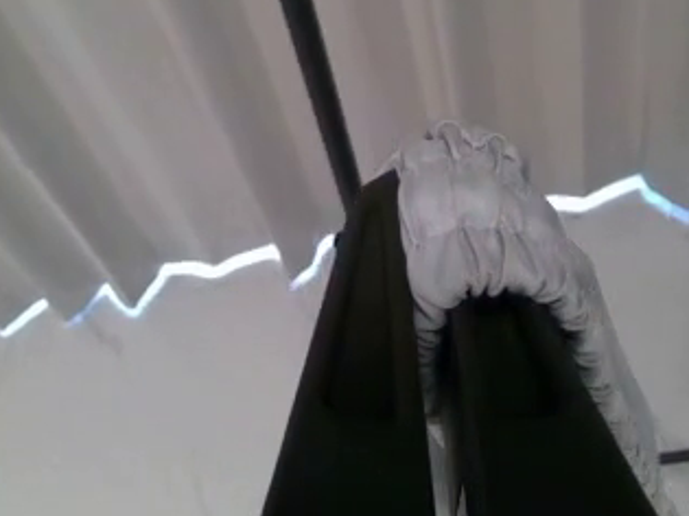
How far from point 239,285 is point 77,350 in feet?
1.283

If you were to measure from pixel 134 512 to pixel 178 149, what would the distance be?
69.3 centimetres

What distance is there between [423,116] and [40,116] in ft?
2.369

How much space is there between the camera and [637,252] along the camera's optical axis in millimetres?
1413

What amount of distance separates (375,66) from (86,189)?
0.652 metres

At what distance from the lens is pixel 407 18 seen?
1198 mm

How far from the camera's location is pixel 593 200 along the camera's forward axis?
59.38 inches

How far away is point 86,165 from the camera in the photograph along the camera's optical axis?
1.426 meters

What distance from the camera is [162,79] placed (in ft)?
4.128

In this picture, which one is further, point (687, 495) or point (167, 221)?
point (167, 221)

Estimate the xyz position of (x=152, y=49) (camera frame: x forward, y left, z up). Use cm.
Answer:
(121.9, 33.8, 36.6)

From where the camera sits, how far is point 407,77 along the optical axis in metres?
1.292

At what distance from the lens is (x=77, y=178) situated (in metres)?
1.432

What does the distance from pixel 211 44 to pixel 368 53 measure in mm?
277

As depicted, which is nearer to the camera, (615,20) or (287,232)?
(615,20)

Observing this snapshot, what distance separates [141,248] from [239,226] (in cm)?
23.7

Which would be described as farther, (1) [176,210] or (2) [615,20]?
(1) [176,210]

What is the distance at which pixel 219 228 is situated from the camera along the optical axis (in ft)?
5.210

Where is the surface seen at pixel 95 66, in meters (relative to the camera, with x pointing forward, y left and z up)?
(1.251, 0.449, 0.344)

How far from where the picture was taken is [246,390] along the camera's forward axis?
4.708ft

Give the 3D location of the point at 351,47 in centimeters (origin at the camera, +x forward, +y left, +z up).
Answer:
(123.6, -1.1, 37.5)
